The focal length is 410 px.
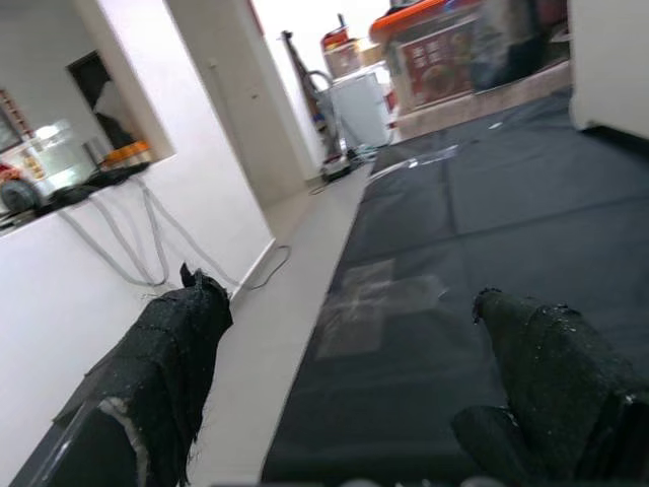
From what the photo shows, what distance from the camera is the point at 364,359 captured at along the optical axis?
30.6 centimetres

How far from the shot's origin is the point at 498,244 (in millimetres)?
387

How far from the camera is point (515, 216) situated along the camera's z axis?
42.1cm

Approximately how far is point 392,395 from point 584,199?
0.289 metres

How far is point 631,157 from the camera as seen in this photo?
449 mm

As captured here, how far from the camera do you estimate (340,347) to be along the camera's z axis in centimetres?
32.9

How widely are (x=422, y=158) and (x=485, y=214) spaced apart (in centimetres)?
28.8

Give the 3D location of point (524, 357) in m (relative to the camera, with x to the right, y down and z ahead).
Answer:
(0.039, 0.023, 0.083)

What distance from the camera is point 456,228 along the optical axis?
444 mm

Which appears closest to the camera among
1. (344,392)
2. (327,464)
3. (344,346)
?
(327,464)

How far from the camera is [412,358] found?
0.287 metres

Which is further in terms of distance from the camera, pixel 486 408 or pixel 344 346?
pixel 344 346

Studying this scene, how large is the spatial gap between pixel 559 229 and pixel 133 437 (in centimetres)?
39.2

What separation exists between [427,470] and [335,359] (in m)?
0.120

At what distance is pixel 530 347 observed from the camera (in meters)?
0.081

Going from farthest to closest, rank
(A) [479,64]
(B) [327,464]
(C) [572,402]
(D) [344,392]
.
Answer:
1. (A) [479,64]
2. (D) [344,392]
3. (B) [327,464]
4. (C) [572,402]

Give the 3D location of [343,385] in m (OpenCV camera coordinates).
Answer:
(0.010, 0.097, 0.289)

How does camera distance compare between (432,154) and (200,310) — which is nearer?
(200,310)

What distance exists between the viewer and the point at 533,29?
1096 mm

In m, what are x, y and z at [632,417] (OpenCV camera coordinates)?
(0.043, 0.025, 0.059)

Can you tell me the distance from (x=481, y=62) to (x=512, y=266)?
3.089ft

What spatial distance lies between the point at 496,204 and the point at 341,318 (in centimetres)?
22.9

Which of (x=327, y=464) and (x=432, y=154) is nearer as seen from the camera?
(x=327, y=464)
